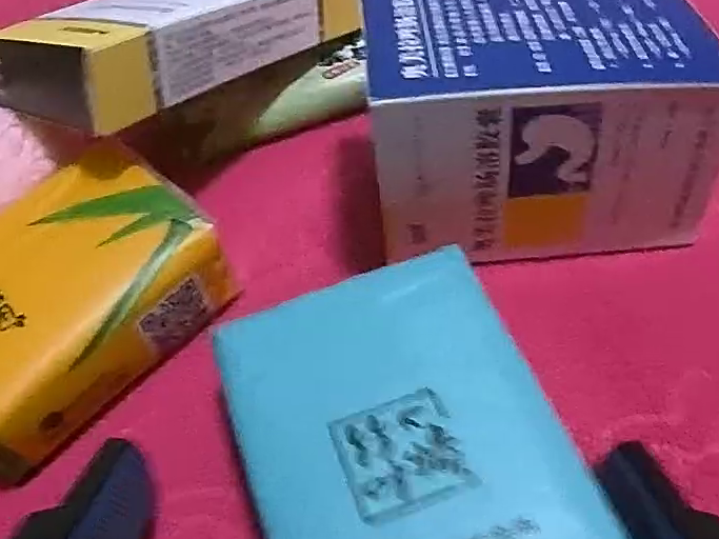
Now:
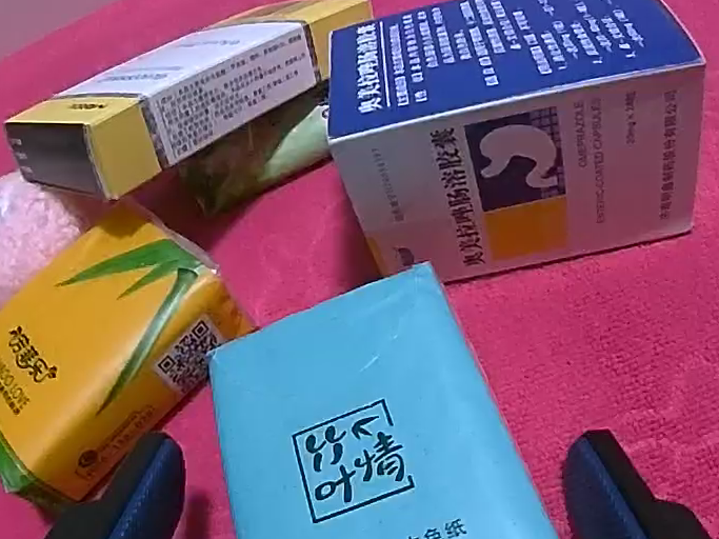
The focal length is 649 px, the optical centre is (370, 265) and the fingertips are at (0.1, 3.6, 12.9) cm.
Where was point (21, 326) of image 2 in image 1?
out of view
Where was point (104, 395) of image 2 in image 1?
[78, 352]
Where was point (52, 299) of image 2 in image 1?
[22, 238]
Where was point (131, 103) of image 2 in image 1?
[136, 34]
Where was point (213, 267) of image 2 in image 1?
[209, 222]
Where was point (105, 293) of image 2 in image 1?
[85, 237]
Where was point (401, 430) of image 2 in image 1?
[455, 422]
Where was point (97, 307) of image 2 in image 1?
[74, 253]
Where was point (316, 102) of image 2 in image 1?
[315, 62]
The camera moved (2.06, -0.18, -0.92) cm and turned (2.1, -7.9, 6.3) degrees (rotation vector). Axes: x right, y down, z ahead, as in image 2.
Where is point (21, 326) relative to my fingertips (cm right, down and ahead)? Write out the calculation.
Match in image 1: out of view, so can't triangulate
Estimated depth ≈ 14.7 cm
Right of the camera ≈ -8.8 cm
Down from the camera ≈ 1.5 cm
Offset = (right, down, depth) − fingertips = (-8.8, 1.5, 14.7) − (0.1, 3.6, 12.9) = (-8.9, -2.1, 1.8) cm
Would closing now pinch that exact spot? no
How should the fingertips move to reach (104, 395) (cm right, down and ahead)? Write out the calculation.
Match in image 1: (78, 352)
Lens distortion: large, but it mostly cancels out here
Corrected for the turn = (78, 352) rotated by (-2.1, 7.9, -6.3) degrees = (190, 397)
Disparity in x = 190 − 104 = 86 px
Pixels from centre = 190 − 370 = -180 px
Depth = (focal length × move right − pixels from centre × move ahead) ÷ disparity = (649 × 2.06 − (-180) × (-0.92)) ÷ 86 = (1336.94 − 165.6) ÷ 86 = 1171.34 ÷ 86 = 13.6 cm
Right of the camera ≈ -6.0 cm
Down from the camera ≈ 2.9 cm
Offset = (right, down, depth) − fingertips = (-6.0, 2.9, 13.6) − (0.1, 3.6, 12.9) = (-6.1, -0.7, 0.7) cm
Would closing now pinch that exact spot? no
